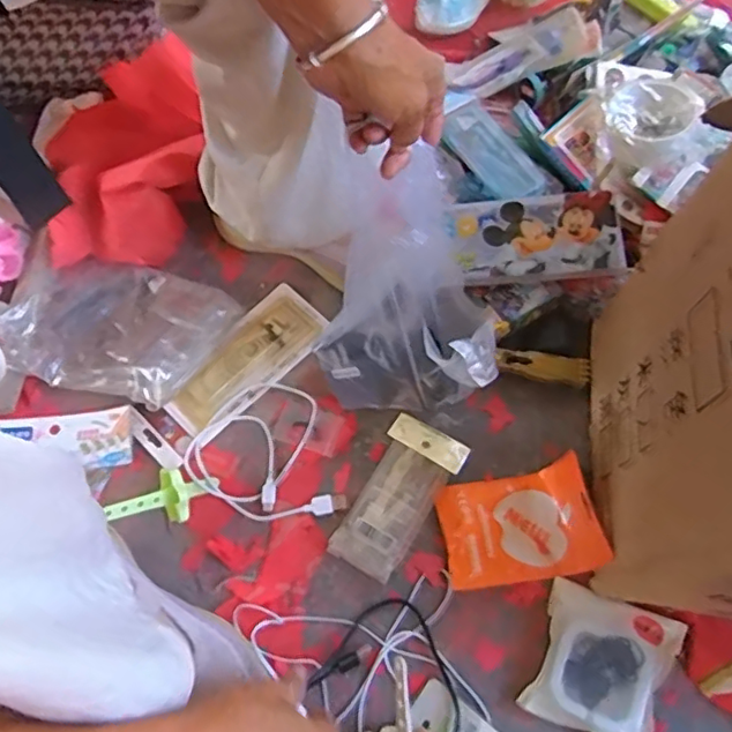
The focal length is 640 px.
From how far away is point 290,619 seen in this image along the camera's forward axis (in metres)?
0.514

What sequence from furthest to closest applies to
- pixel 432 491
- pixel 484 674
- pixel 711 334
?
pixel 432 491
pixel 484 674
pixel 711 334

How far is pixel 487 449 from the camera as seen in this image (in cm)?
58.4

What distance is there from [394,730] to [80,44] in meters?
0.714

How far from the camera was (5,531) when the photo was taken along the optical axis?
26.9 cm

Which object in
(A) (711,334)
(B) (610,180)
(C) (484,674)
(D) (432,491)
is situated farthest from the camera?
(B) (610,180)

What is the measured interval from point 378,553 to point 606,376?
9.64 inches

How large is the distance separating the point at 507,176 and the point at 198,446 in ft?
1.335

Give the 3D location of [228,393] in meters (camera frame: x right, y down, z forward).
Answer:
(-0.129, 0.025, 0.601)

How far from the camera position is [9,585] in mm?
292

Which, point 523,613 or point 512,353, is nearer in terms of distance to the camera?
point 523,613

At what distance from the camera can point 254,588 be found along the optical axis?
52.3cm

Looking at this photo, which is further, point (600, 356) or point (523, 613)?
point (600, 356)

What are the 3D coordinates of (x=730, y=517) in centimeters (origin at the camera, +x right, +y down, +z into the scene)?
(19.7, 8.2, 34.6)

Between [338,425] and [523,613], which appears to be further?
[338,425]

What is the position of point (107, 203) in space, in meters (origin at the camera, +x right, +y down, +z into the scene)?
(-0.251, -0.158, 0.625)

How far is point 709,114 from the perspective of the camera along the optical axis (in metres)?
0.487

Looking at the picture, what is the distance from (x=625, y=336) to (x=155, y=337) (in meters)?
0.421

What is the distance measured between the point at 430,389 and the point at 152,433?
256 mm

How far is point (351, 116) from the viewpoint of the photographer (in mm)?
432

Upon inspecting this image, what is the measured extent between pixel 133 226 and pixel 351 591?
1.331ft

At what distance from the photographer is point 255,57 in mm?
439

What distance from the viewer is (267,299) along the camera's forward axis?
25.33 inches
